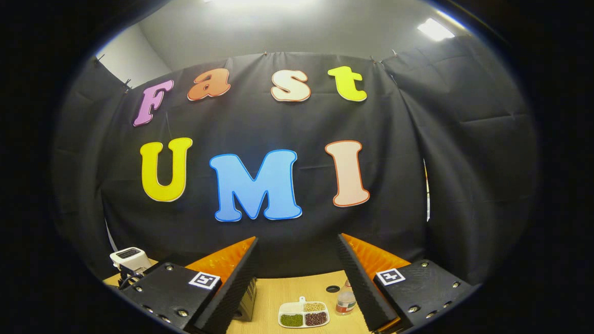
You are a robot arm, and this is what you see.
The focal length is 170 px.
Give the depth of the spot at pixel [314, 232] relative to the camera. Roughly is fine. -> Approximately 24 in.
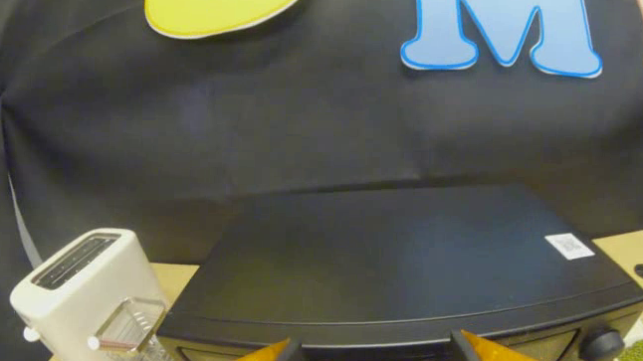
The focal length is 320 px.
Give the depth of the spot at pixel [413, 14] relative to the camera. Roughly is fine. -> Approximately 16 in.
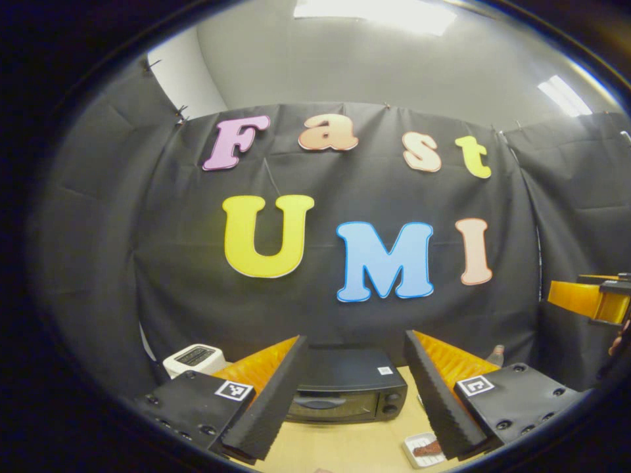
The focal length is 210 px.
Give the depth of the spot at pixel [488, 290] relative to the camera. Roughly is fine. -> Approximately 25 in.
